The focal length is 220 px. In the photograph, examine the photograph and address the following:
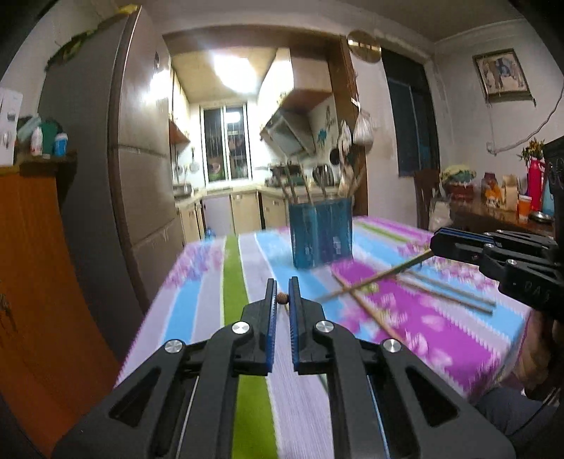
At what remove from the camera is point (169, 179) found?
1.02 metres

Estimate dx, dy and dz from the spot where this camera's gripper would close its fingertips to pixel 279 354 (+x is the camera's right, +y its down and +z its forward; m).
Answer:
(-0.003, 0.104, 0.094)

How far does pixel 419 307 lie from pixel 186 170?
3416 millimetres

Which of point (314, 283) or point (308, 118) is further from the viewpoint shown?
point (308, 118)

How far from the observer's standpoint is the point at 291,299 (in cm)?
10.3

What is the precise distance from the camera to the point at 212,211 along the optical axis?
287.7 centimetres

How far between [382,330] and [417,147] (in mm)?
2071

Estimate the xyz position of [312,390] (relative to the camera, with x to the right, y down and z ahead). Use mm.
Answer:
(29, 151, 169)

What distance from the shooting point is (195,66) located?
1720mm

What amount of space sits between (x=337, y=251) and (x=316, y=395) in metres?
0.33

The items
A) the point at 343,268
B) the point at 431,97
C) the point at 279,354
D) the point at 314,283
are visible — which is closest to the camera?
the point at 279,354

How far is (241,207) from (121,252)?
2394 millimetres

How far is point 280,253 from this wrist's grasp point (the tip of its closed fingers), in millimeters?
423

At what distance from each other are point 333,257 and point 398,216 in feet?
4.84

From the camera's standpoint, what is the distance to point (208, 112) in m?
2.99

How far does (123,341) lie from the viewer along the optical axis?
64.3 centimetres

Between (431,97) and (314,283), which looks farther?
(431,97)

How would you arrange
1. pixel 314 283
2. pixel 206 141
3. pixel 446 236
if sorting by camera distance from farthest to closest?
pixel 206 141 > pixel 314 283 > pixel 446 236

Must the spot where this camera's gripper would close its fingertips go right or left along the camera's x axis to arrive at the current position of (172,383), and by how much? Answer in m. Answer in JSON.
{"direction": "left", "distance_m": 0.034}

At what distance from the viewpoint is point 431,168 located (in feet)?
5.89

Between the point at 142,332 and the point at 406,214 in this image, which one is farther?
the point at 406,214

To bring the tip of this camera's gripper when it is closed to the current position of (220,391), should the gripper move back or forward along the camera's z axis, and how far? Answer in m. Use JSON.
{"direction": "back", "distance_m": 0.083}

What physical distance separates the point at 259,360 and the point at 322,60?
210.2 centimetres

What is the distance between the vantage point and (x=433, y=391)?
1.59 inches

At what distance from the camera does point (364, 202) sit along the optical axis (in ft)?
5.03

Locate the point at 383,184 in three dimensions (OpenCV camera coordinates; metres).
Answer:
(0.780, -0.384, 1.526)

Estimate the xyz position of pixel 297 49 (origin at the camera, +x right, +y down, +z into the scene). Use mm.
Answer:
(128, -1564, 1351)
